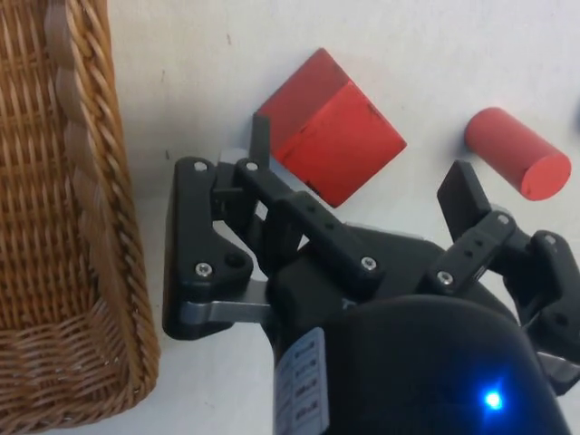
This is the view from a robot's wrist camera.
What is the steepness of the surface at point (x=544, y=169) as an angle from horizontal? 2 degrees.
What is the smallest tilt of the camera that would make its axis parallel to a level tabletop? 54 degrees.
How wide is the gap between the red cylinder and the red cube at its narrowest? 6.5 cm.
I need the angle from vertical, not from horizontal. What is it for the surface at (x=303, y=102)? 0 degrees.
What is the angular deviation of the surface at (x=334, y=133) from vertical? 88 degrees.
